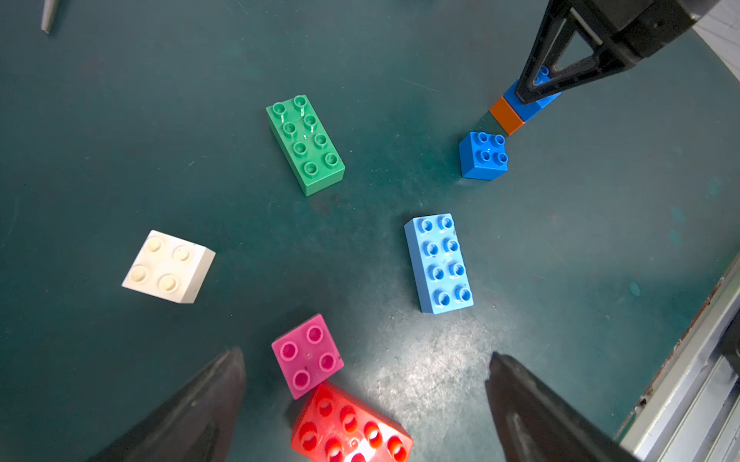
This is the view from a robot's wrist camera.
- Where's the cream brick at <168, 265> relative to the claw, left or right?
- Confirmed: left.
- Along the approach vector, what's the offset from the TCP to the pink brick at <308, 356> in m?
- Roughly 0.037 metres ahead of the tips.
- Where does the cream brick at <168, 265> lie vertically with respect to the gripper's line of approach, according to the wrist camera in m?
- About 0.004 metres up.
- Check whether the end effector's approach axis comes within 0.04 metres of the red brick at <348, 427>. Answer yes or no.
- No.
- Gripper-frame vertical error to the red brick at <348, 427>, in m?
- The gripper should go 0.068 metres down.
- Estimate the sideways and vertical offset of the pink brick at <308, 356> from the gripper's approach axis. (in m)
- Move 0.034 metres left and 0.041 metres down.
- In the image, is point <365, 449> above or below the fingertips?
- In the image, point <365, 449> is below the fingertips.
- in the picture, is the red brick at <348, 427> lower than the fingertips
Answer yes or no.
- Yes.
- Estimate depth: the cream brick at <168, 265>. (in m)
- Looks like 0.145 metres.
